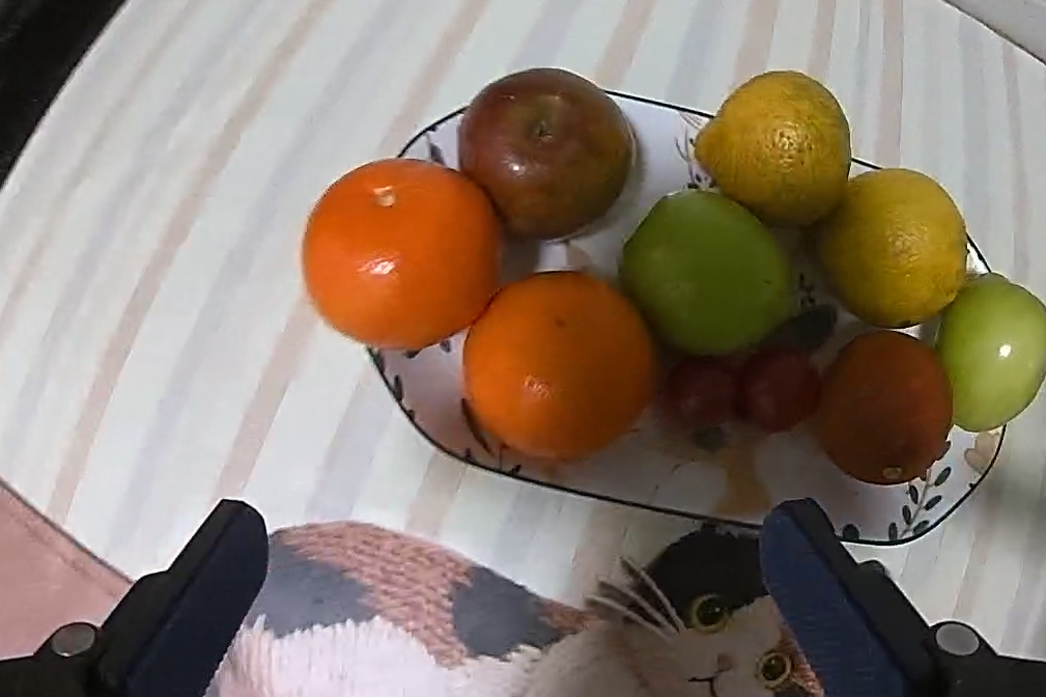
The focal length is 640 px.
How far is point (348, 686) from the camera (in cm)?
21.4
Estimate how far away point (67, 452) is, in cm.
24.0
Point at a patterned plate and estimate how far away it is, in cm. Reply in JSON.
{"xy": [870, 511], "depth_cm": 20.9}
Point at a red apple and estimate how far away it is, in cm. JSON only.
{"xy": [545, 150], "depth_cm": 20.3}
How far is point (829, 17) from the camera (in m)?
0.301
